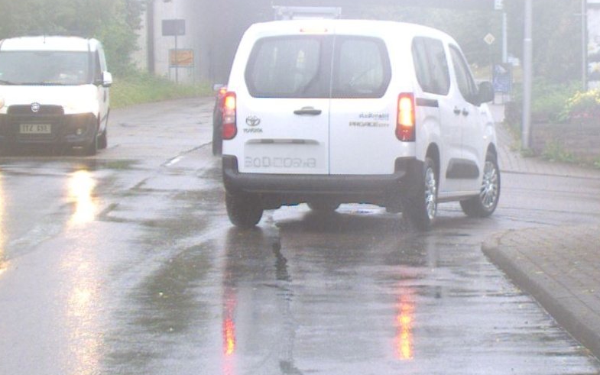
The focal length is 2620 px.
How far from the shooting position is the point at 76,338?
1380cm

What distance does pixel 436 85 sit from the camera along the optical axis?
21.9 m

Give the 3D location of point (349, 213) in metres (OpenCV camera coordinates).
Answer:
(0.42, 0.22, 22.03)

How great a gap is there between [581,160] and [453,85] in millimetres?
15588

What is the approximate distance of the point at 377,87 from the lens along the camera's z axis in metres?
21.8

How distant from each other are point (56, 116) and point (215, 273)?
16866 millimetres

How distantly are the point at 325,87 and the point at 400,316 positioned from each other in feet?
6.54

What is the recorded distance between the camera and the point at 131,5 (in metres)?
75.8

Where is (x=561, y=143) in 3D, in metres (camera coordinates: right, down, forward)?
(3.84, -0.64, 38.42)

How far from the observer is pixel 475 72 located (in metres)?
23.6

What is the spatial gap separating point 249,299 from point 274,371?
2.13 feet

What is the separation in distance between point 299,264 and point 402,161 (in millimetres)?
1234

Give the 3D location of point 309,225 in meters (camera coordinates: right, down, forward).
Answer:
(0.08, 0.33, 22.53)

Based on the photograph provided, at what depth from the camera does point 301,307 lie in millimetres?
22054

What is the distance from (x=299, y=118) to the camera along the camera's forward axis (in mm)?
21955

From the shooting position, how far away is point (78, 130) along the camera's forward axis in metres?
38.7

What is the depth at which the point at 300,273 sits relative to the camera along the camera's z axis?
72.2ft
